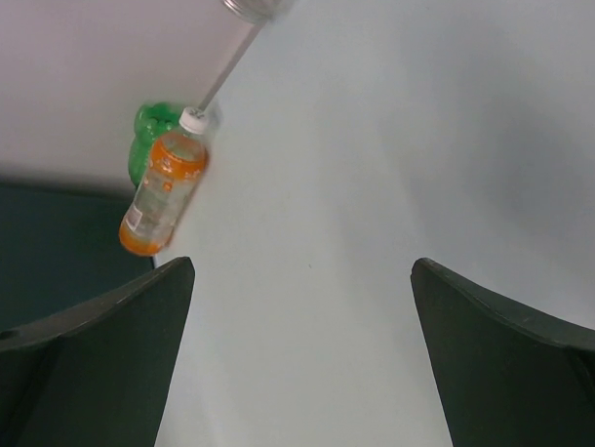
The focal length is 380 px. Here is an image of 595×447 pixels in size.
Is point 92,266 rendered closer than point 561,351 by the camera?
No

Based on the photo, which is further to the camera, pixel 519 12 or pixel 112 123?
pixel 112 123

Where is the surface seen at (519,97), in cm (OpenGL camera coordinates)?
(12.8, 7.3, -21.5)

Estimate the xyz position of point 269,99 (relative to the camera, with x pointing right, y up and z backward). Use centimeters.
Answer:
(-2.8, 12.6, -38.6)

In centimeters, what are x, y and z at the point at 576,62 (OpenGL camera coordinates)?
(14.6, 8.4, -19.5)

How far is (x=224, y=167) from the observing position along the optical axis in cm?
44.6

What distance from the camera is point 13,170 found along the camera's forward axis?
1.703 ft

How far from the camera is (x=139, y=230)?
50.0 centimetres

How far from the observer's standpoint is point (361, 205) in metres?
0.298

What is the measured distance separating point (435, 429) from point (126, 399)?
0.222 metres

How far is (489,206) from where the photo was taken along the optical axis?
22.6 cm

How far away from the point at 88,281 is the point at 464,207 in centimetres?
48.3

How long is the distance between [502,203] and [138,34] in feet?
1.279

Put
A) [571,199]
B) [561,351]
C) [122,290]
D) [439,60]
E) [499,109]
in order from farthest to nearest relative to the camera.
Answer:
[439,60] → [499,109] → [571,199] → [122,290] → [561,351]

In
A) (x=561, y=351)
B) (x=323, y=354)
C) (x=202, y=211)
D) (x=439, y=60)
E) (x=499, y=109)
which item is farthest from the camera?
(x=202, y=211)

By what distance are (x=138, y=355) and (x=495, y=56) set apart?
0.801 feet

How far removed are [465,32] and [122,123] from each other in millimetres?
434

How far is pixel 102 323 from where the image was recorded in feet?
0.289

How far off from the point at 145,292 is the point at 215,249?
13.90 inches

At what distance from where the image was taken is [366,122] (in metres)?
0.296

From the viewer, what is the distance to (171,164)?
0.439m

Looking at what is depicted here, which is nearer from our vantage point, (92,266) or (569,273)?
(569,273)

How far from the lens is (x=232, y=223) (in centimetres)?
43.3
